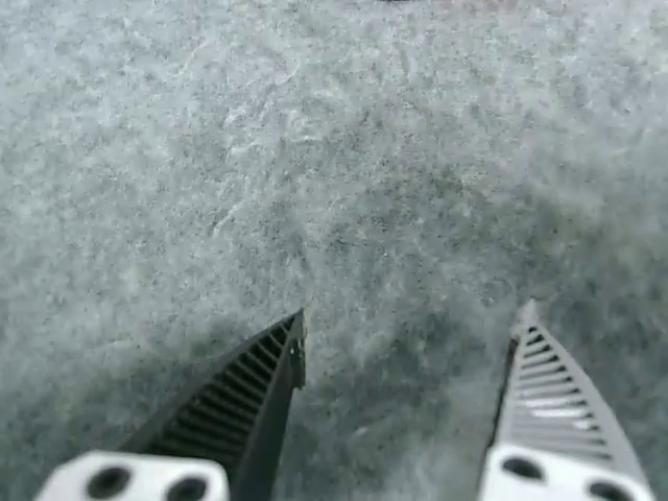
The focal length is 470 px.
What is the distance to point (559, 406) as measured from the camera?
0.087 metres

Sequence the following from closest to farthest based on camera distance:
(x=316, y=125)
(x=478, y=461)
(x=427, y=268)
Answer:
(x=478, y=461) < (x=427, y=268) < (x=316, y=125)

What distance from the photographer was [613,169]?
175 mm

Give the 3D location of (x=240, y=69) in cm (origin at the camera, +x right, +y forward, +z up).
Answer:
(-4.0, 20.1, 7.7)

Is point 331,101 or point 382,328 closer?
point 382,328

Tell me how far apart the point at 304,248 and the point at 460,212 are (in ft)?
0.191

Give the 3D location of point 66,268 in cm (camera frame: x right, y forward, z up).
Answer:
(-9.5, 16.8, -0.7)

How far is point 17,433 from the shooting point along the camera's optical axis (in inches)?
5.76

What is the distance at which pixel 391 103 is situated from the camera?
191mm

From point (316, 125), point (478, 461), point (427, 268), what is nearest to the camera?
point (478, 461)

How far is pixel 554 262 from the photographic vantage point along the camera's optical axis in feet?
0.531

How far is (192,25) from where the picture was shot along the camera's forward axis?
0.698 feet

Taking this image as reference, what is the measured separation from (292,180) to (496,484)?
0.132 metres

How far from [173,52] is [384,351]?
157mm

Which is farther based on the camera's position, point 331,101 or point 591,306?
point 331,101

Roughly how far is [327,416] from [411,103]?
0.124 meters

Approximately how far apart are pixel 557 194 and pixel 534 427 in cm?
11.3

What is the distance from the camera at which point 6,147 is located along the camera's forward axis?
0.623ft

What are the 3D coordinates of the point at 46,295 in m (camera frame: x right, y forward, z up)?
(-0.100, 0.164, -0.016)

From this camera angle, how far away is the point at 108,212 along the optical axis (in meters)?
0.176

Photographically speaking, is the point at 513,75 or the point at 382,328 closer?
the point at 382,328

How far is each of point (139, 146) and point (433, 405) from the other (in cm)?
14.6

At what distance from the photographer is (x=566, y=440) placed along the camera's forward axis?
0.256 ft
